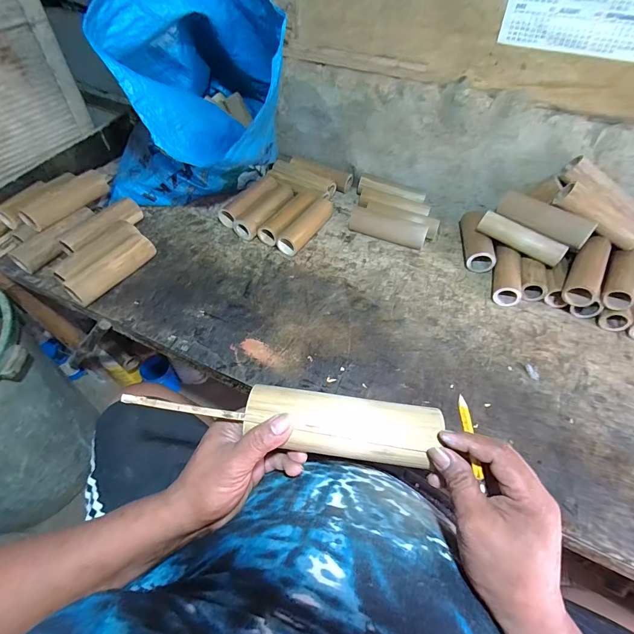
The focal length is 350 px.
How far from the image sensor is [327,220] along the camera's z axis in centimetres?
87.8

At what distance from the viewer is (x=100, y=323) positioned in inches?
26.31

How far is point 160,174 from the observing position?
32.18 inches

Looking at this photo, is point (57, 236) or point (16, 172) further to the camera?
point (16, 172)

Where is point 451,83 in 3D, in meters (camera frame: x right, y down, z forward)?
(0.314, -0.545, 0.811)

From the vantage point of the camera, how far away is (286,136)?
3.346 ft

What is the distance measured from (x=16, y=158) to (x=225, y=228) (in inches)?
20.24

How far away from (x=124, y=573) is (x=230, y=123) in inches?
31.06

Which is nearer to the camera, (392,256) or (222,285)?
(222,285)

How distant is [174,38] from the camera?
66.7cm

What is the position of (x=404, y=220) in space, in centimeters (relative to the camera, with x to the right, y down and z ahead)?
(20.9, -23.1, 83.5)

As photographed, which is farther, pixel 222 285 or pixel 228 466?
pixel 222 285

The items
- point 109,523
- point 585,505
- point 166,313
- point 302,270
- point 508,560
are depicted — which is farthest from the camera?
point 302,270

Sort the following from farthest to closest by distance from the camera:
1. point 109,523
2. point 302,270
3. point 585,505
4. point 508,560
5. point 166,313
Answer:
point 302,270
point 166,313
point 585,505
point 109,523
point 508,560

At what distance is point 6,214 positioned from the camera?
76.2 cm

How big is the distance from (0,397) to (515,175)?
3.810 ft

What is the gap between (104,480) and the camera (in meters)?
0.491

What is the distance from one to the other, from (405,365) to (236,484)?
41.4cm

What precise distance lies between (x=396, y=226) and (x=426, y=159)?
206mm

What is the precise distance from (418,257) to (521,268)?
0.706 feet

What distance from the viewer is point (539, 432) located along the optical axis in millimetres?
560

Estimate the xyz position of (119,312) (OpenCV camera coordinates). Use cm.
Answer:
(-38.6, -0.9, 68.1)

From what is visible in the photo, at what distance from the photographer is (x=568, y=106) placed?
74.2 centimetres
